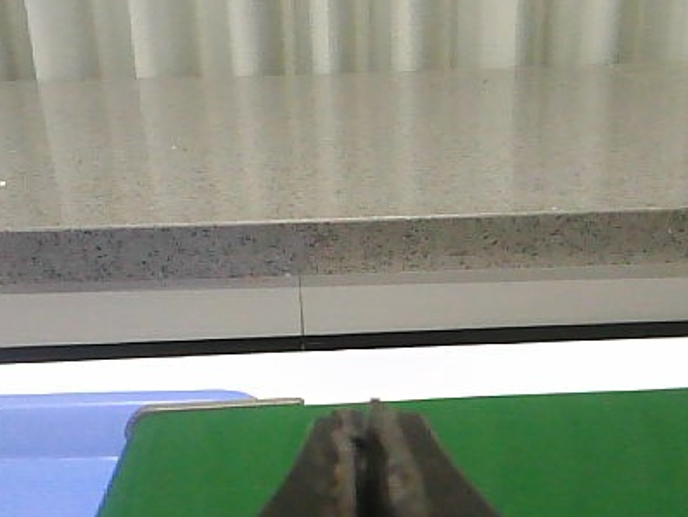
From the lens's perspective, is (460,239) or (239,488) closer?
(239,488)

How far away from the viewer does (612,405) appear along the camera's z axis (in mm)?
369

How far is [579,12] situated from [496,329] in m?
0.598

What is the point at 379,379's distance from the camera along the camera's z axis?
1.771 ft

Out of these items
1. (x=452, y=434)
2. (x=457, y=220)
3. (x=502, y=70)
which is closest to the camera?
(x=452, y=434)

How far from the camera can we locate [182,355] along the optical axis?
59.2cm

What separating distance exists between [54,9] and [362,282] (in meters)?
0.671

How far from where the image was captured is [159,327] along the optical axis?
584mm

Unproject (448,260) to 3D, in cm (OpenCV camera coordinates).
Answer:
(6.9, 0.1, 55.8)

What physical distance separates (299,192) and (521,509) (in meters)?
0.342

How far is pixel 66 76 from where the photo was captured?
1068 millimetres

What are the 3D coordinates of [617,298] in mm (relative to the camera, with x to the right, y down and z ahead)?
(187, 27, 574)

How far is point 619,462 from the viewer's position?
0.331 meters

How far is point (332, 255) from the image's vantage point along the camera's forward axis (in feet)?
1.829

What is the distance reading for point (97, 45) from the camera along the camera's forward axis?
1.077m

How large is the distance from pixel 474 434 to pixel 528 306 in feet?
0.784

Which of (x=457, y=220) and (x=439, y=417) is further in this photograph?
(x=457, y=220)

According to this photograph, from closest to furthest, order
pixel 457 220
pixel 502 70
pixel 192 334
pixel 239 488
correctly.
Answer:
1. pixel 239 488
2. pixel 457 220
3. pixel 192 334
4. pixel 502 70

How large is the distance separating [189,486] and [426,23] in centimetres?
83.2

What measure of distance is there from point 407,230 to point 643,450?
0.245 metres

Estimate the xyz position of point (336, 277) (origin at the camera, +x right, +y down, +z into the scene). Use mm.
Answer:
(-5, 13, 566)

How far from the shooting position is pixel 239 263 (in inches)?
22.04
